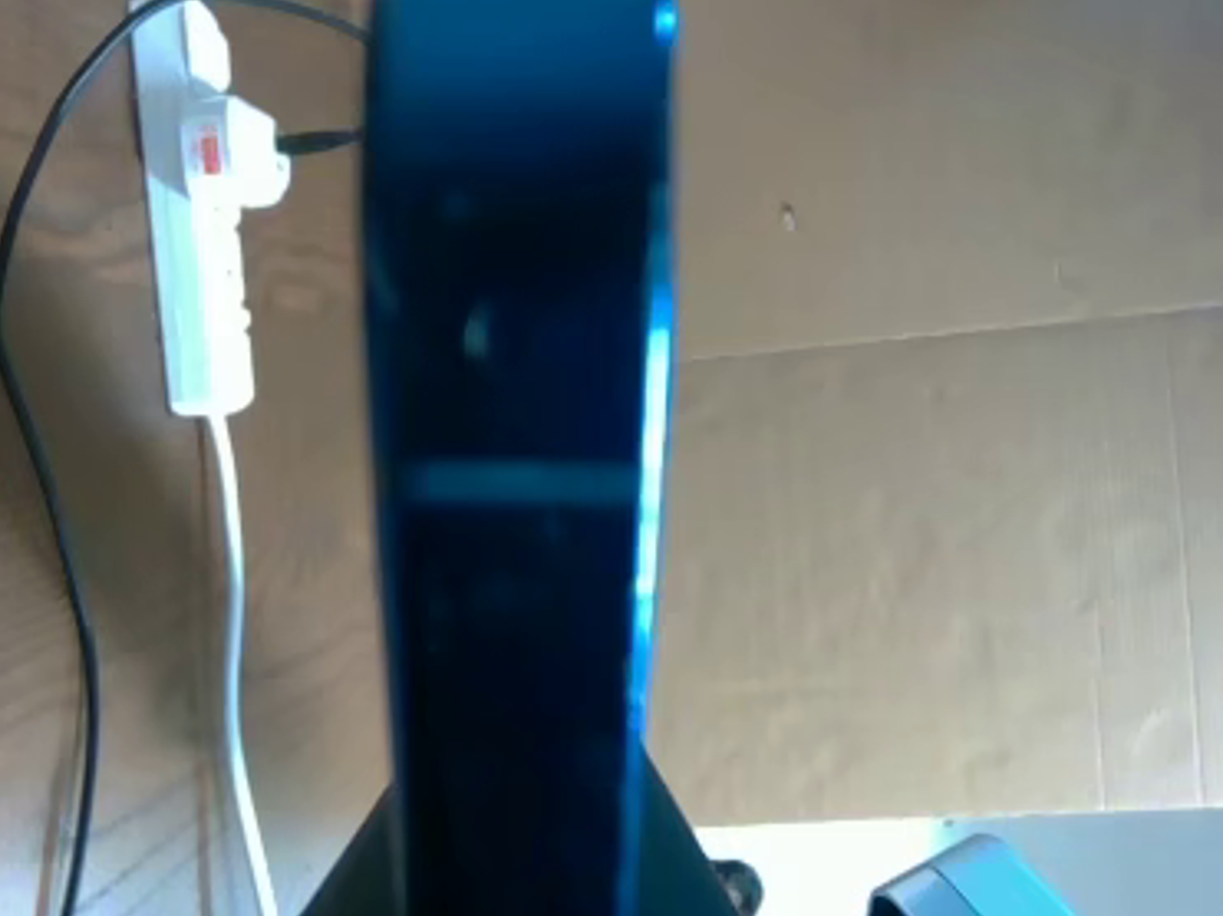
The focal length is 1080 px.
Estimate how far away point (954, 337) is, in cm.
88.0
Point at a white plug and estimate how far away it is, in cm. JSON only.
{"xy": [209, 136], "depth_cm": 49.6}
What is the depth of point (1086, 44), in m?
0.849
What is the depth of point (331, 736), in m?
0.733
